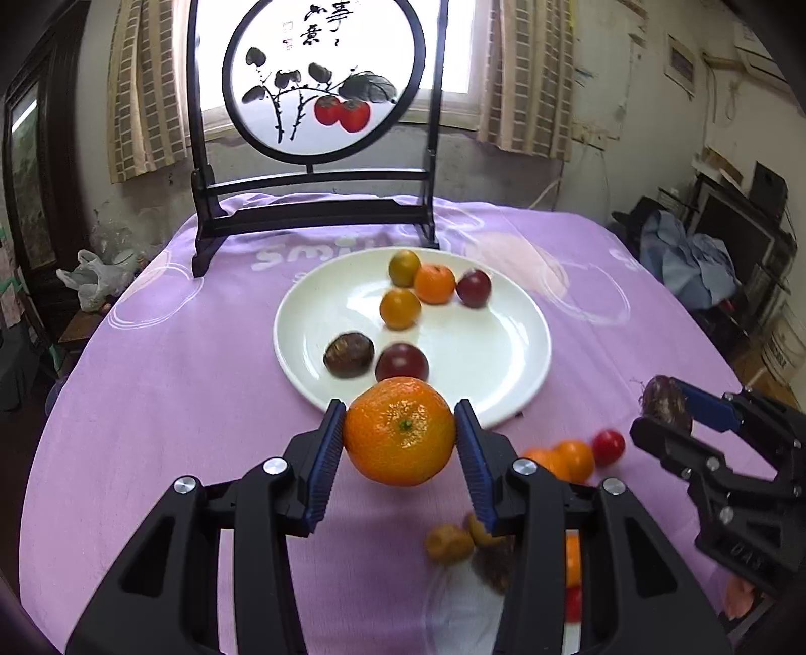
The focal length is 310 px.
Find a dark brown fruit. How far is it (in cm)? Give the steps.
Position in the image: (348, 355)
Opposite edges: (332, 373), (368, 337)
Apparent size = √((368 − 332)² + (373 − 337)²) = 51 px
True size ≈ 4.2 cm
Depth = focal length × true size ÷ apparent size = 310 × 4.2 ÷ 51 = 25.5 cm
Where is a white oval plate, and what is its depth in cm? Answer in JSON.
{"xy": [491, 355], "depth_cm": 28.3}
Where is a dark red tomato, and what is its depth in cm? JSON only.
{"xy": [608, 444], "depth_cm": 19.2}
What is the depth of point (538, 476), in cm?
7.0
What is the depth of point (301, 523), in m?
0.062
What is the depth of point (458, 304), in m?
0.338
